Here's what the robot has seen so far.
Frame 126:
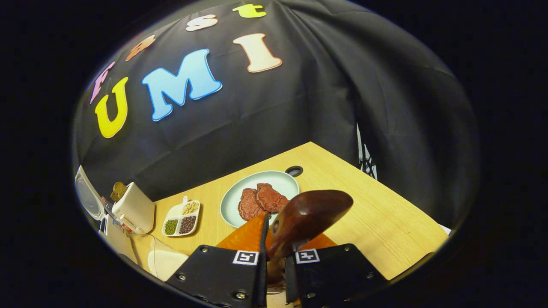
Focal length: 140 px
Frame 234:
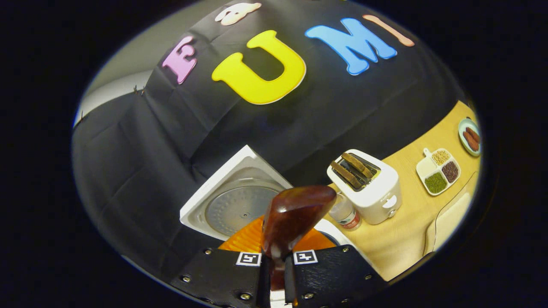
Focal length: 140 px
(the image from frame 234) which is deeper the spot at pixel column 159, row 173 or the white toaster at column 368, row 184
spot at pixel column 159, row 173
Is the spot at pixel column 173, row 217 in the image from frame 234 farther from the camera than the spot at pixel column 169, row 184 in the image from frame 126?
Yes.
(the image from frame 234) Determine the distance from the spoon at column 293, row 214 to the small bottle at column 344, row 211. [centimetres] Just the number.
28.9
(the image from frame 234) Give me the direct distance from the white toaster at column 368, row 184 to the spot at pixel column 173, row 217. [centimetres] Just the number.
105.3
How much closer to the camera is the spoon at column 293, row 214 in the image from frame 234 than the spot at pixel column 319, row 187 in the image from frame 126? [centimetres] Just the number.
26.3
